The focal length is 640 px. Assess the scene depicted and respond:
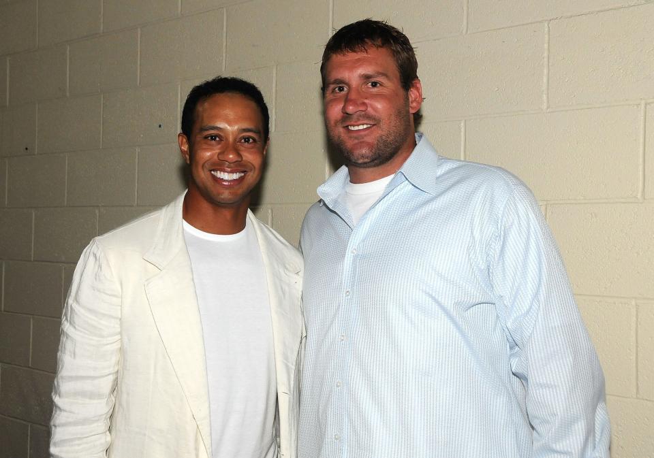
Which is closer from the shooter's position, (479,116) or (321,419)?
(321,419)

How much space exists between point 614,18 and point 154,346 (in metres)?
1.58

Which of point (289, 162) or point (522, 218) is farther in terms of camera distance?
point (289, 162)

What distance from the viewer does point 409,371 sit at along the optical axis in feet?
5.14

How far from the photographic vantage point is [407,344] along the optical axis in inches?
62.2

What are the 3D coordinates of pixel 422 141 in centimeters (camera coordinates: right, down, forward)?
(27, -25, 182)

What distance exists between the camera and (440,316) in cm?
157

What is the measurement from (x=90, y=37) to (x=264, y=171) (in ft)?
4.11

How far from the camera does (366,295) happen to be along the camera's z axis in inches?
65.3

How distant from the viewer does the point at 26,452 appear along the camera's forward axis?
318cm

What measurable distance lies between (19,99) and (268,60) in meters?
1.62

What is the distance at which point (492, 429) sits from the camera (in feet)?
5.05

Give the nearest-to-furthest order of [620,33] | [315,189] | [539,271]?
[539,271]
[620,33]
[315,189]

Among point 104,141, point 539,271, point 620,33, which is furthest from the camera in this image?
point 104,141

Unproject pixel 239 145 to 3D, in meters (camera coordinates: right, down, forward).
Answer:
(-0.26, -0.25, 1.91)

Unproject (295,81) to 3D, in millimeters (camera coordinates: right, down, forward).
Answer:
(-123, -574, 2477)

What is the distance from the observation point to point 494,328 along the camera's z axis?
1606 millimetres

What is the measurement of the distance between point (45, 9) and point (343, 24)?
1804 mm

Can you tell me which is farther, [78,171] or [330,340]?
[78,171]

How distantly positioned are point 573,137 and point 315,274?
0.86m

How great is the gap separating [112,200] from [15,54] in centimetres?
110

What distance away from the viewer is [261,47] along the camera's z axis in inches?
101

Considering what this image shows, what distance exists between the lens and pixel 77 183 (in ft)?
10.2
